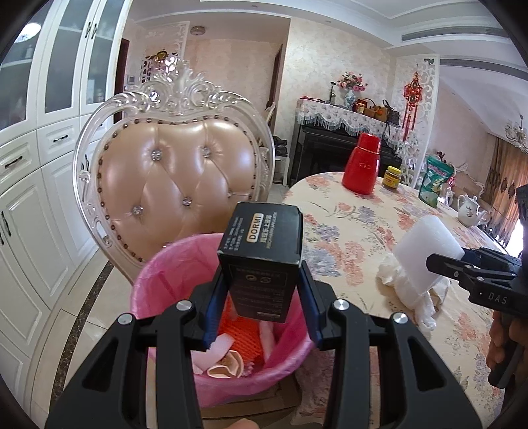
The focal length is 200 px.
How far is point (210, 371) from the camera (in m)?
0.24
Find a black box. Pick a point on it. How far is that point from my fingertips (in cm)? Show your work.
Where the fingertips would meet: at (262, 270), depth ≈ 13.1 cm
Black box: at (261, 245), depth ≈ 9.4 cm
Ahead = object depth − fingertip depth = 9.4 − 13.1 = -3.7 cm
Right of the fingertips ≈ -0.1 cm
Down from the fingertips ≈ -2.2 cm
Total distance = √(ahead² + right² + down²) = √((-3.7)² + (-0.1)² + (-2.2)²) = 4.3 cm
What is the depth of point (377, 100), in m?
2.33
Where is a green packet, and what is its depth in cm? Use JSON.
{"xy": [435, 179], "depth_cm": 75.2}
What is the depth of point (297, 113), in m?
2.31
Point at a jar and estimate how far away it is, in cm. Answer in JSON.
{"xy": [393, 175], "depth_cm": 82.8}
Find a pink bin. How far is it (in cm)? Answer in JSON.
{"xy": [187, 264], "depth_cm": 31.3}
